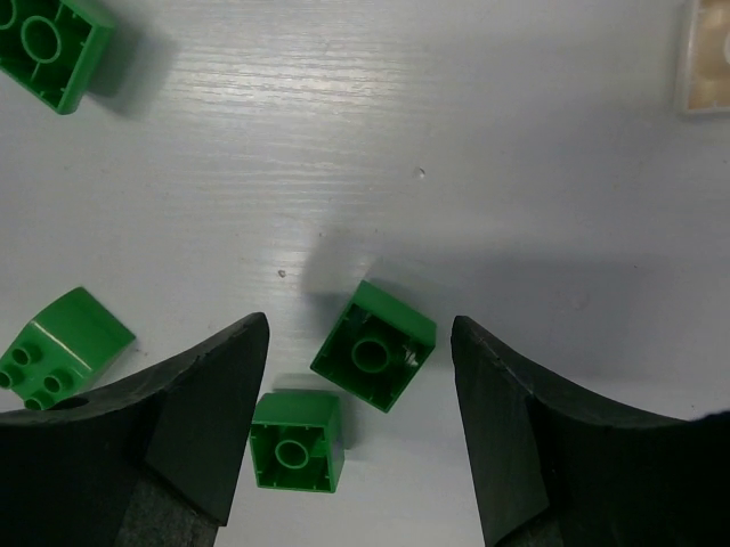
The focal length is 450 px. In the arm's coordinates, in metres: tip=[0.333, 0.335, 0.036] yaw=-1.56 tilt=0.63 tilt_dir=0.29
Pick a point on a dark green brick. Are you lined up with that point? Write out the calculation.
Dark green brick: at (372, 361)
Where the gripper would land, going straight down: (359, 324)
Offset right in the picture ≈ 0.005 m
Offset up in the picture ≈ -0.013 m
Picture right, in the arm's axes = (cos(yaw), sin(yaw)) = (cos(-1.56), sin(-1.56)) = (0.011, -1.000)
Picture up, in the arm's axes = (-sin(yaw), cos(yaw)) = (1.000, 0.011)
Move = offset right × picture right + offset up × picture up = 0.005 × (0.011, -1.000) + (-0.013) × (1.000, 0.011) = (-0.013, -0.005) m
Target = tip + move = (0.333, 0.335) + (-0.013, -0.005) = (0.320, 0.330) m
Distance to move = √((-0.013)² + (-0.005)²) = 0.014 m
Lined up (within 0.02 m)? 0.014 < 0.02, so yes
